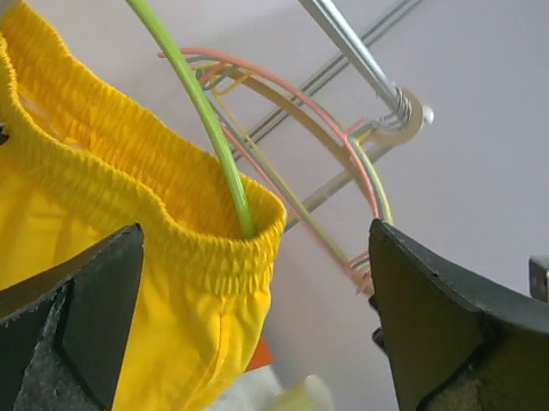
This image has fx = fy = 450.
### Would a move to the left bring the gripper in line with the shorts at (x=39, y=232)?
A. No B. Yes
B

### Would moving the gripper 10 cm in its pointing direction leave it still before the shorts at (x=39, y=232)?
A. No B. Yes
A

